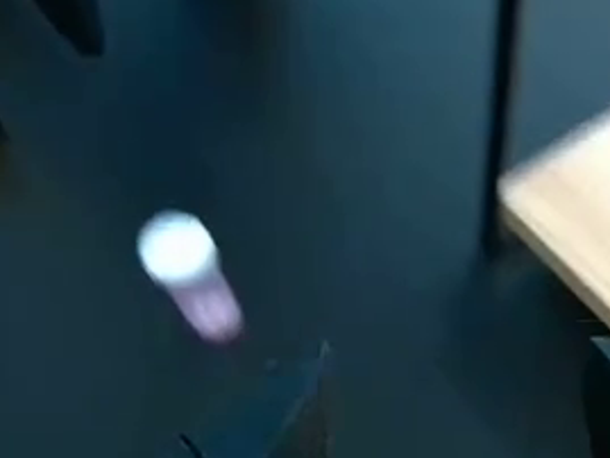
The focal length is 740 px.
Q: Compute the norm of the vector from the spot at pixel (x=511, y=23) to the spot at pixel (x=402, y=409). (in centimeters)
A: 16.3
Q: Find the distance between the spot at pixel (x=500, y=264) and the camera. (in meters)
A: 0.337
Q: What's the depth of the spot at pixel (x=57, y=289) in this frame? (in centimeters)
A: 36.8
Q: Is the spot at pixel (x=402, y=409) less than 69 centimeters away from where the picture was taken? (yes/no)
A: yes
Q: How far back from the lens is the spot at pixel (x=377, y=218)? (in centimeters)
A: 36.2
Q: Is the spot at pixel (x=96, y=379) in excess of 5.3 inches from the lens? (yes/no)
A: yes
